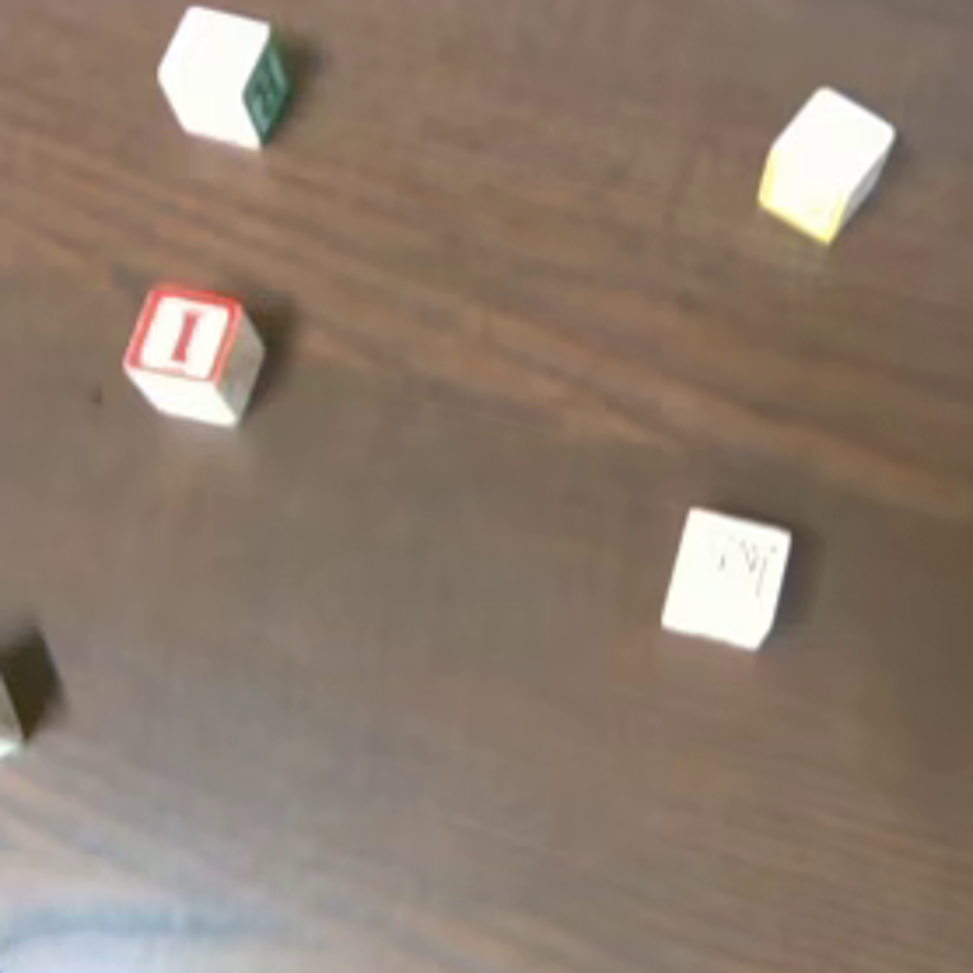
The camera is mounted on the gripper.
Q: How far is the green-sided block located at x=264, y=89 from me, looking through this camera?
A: It's about 39.5 centimetres away.
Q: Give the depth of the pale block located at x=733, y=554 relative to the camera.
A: 32.8 centimetres.
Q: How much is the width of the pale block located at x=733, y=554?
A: Around 3.0 centimetres, I'd say.
